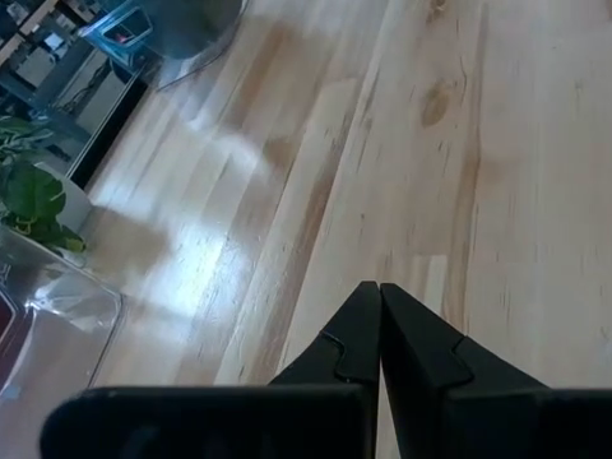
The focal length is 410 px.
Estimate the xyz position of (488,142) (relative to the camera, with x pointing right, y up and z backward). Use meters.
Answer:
(0.108, 0.052, -0.234)

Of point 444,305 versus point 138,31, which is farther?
point 138,31

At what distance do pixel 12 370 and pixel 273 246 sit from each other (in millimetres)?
256

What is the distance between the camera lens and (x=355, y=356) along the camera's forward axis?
66 millimetres

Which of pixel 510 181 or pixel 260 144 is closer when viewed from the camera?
pixel 510 181

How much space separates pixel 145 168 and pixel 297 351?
340mm

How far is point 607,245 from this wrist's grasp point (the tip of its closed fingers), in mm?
127

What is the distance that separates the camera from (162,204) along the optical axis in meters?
0.419

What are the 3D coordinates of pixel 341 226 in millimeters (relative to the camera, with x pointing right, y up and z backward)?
(23, 2, -267)

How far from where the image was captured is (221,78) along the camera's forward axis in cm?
50.9

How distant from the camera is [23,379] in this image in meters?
0.383

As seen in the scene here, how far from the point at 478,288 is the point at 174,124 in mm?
431

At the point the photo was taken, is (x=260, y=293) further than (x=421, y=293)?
Yes

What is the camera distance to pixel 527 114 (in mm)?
229

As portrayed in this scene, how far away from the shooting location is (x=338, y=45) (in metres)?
0.395

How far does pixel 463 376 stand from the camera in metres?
0.058

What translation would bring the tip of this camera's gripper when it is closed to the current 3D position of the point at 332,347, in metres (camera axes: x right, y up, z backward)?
(-0.017, 0.000, 0.038)

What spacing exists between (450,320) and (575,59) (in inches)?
6.90

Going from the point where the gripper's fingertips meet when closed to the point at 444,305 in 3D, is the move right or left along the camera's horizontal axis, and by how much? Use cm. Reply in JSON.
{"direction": "right", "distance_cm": 4.7}

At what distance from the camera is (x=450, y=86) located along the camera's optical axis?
0.913 ft

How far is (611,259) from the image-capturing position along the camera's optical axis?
164 mm

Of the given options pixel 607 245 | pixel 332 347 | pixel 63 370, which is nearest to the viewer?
pixel 332 347

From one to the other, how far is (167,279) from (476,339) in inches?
9.82

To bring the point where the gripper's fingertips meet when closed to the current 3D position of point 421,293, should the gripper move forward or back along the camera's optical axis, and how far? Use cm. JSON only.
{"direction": "forward", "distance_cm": 10.1}

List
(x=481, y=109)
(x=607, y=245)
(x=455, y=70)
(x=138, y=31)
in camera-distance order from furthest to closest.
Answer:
(x=138, y=31)
(x=455, y=70)
(x=481, y=109)
(x=607, y=245)

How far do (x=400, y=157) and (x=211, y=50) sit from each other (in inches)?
15.24

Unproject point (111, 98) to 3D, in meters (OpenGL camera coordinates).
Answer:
(-0.289, 0.196, -0.648)
